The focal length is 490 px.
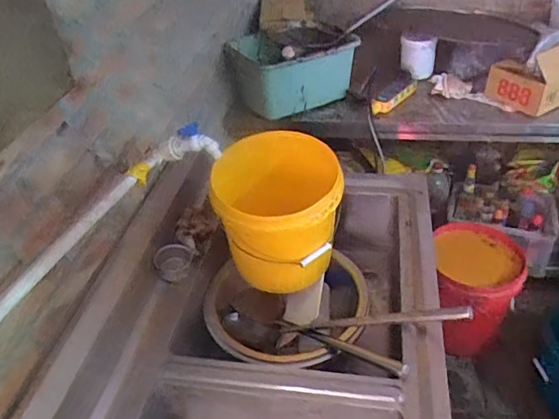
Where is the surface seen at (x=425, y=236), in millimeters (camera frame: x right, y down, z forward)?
(372, 68, 1242)

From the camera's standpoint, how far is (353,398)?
769mm

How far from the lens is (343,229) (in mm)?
1303

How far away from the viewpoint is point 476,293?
157.9cm

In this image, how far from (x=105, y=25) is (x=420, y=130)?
0.935 metres

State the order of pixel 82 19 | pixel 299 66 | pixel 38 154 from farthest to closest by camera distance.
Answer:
pixel 299 66
pixel 82 19
pixel 38 154

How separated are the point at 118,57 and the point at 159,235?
0.359 m

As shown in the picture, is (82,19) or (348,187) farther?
(348,187)

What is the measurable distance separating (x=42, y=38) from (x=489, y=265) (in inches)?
56.51

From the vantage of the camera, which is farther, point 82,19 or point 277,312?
point 277,312

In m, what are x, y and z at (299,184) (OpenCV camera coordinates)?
(0.046, -0.057, 1.095)

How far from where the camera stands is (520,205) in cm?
170.3

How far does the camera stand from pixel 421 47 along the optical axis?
157.3 cm

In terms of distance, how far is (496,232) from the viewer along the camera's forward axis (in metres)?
1.578

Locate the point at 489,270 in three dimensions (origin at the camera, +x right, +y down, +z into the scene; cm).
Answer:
(68.8, 20.1, 159.8)

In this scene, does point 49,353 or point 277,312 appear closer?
point 49,353

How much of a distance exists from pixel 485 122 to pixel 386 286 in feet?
1.892

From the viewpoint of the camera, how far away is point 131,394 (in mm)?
810

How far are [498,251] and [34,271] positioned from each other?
141.4cm

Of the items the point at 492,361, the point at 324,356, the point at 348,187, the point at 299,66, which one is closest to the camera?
the point at 324,356

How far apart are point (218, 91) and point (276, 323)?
767mm

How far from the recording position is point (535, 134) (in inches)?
55.74

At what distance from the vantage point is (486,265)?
62.66 inches
